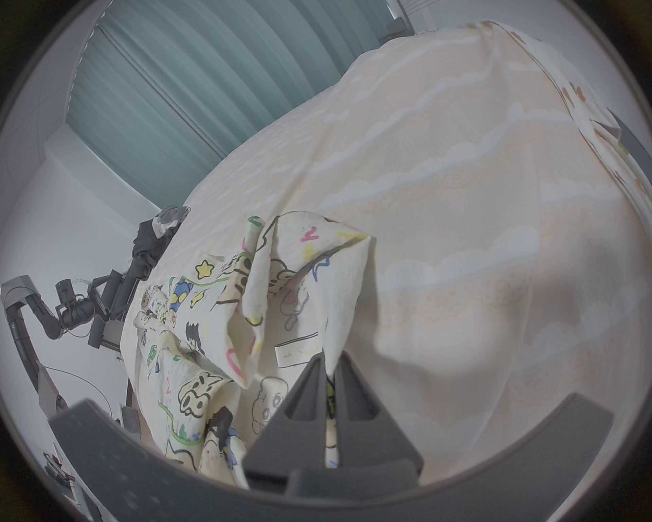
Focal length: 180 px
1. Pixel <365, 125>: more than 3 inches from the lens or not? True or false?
true
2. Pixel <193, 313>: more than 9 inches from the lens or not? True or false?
false
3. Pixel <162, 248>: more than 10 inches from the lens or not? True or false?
true
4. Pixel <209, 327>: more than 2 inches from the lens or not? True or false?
true
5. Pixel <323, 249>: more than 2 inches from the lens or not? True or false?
true
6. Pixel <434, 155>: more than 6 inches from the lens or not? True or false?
false
